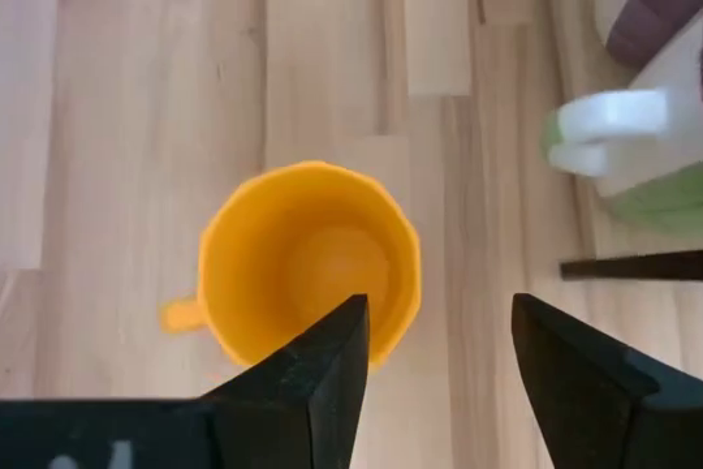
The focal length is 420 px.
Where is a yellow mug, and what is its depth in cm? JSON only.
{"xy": [309, 241], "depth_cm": 25.7}
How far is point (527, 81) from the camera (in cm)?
28.0
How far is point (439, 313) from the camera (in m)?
0.262
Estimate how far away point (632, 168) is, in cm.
16.8
